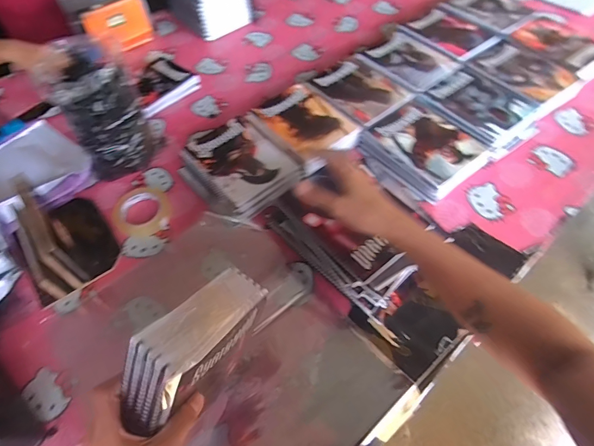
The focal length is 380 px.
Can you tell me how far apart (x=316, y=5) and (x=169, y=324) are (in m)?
1.151

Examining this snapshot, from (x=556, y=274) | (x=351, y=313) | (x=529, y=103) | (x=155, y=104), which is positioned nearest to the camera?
(x=351, y=313)

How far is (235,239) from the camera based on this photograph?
0.691 m

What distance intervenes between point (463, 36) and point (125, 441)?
1.134 metres

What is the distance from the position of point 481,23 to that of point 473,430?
1.306m

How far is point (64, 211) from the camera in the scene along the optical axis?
751 millimetres

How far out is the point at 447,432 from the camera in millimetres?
1317

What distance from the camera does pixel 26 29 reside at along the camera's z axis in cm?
122.3

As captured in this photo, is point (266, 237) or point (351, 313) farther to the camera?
point (266, 237)

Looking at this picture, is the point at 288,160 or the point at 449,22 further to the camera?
the point at 449,22

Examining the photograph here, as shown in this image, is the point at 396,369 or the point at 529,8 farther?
the point at 529,8

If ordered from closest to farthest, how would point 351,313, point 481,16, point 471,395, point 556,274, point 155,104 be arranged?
1. point 351,313
2. point 155,104
3. point 481,16
4. point 471,395
5. point 556,274

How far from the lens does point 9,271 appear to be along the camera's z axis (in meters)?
0.662

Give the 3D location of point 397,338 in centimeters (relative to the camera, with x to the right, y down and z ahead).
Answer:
(15.8, 18.3, 59.7)

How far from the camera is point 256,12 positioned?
3.807 feet

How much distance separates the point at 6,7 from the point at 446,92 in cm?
135.0

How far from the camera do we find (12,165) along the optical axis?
818 millimetres

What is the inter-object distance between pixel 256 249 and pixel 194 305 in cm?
29.3

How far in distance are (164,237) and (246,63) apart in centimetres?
56.5

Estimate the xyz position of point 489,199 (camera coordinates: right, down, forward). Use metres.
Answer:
(0.376, -0.045, 0.742)

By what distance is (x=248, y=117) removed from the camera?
82.9 cm

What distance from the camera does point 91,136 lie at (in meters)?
0.690

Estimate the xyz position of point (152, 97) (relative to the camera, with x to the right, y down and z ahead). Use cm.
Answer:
(-35.9, -31.0, 92.3)
